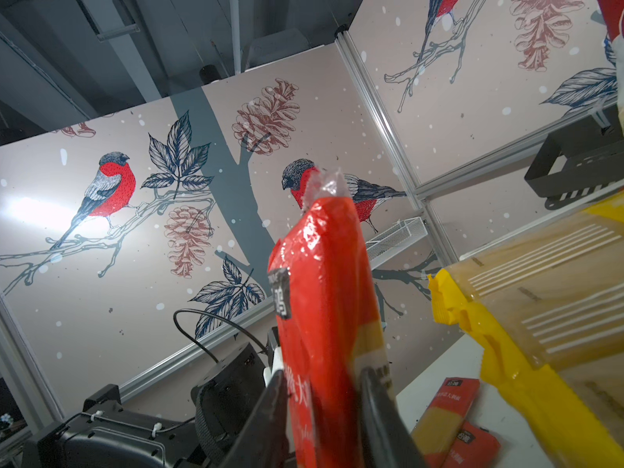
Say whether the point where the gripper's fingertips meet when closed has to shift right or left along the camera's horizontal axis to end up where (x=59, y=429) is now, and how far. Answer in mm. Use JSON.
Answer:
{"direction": "left", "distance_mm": 294}

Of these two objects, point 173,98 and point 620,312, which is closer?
point 620,312

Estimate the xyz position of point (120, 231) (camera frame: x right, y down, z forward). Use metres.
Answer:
(-0.451, -0.007, 0.646)

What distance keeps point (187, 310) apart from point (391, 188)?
2.169 ft

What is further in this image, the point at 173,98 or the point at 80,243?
the point at 173,98

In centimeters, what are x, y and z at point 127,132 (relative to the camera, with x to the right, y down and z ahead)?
(-45.5, -23.7, 67.2)

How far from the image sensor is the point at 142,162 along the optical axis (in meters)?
0.67

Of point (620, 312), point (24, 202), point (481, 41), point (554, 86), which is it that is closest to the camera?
point (620, 312)

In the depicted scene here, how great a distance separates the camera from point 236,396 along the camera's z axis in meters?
0.25

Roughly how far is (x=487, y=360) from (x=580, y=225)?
159 mm

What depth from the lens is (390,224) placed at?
2.677ft

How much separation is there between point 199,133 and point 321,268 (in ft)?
2.45

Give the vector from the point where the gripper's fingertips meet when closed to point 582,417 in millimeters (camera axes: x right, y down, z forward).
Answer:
(99, 16, 0)

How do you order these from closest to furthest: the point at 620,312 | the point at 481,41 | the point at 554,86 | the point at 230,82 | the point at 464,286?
the point at 620,312 < the point at 464,286 < the point at 554,86 < the point at 481,41 < the point at 230,82

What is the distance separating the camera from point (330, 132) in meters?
0.80

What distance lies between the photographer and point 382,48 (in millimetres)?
726

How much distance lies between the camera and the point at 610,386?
0.10 meters

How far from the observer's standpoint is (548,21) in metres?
0.42

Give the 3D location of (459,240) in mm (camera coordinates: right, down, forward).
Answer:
(451, 18, 780)

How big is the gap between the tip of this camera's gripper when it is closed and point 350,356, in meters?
0.02

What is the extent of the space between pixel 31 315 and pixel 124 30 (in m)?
2.26

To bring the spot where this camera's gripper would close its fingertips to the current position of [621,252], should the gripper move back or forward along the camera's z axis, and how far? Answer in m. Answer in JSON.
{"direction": "forward", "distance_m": 0.069}

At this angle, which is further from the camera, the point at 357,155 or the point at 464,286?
the point at 357,155

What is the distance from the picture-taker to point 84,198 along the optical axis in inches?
24.97

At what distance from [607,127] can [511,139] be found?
0.18 meters

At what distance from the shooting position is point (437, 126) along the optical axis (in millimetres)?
680

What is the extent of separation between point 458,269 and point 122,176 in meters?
0.74
